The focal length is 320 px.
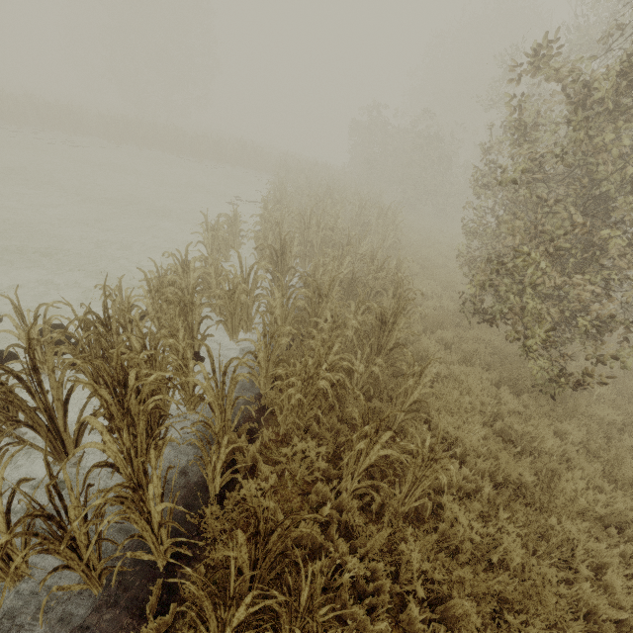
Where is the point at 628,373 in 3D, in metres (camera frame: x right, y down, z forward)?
(7.82, 1.42, 7.93)

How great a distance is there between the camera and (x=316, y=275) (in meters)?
7.24

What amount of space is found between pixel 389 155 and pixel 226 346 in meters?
21.2

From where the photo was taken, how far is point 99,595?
9.68ft

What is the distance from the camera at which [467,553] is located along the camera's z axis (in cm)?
338

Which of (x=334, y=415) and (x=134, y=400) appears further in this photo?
(x=334, y=415)

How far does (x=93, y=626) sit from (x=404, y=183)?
2243 centimetres

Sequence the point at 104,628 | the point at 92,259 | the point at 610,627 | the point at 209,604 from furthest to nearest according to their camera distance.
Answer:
the point at 92,259 > the point at 610,627 > the point at 104,628 > the point at 209,604

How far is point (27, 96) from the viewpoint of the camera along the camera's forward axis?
24.0 m

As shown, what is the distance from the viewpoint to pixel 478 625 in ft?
9.40

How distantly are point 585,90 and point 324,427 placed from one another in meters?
6.02

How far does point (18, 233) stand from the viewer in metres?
9.59

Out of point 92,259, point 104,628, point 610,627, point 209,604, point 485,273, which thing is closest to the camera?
point 209,604

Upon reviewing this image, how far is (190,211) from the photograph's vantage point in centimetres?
1446

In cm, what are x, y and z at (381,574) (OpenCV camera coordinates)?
(66, 263, 323)

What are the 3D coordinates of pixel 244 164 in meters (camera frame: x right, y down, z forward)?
(-5.65, -11.95, 24.92)

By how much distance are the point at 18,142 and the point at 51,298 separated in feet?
60.3

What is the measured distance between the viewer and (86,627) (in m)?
2.77

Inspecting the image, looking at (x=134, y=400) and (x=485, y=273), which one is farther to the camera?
(x=485, y=273)

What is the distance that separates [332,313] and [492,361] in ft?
12.2

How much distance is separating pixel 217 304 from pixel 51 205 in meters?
10.6

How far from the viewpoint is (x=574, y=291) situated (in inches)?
205
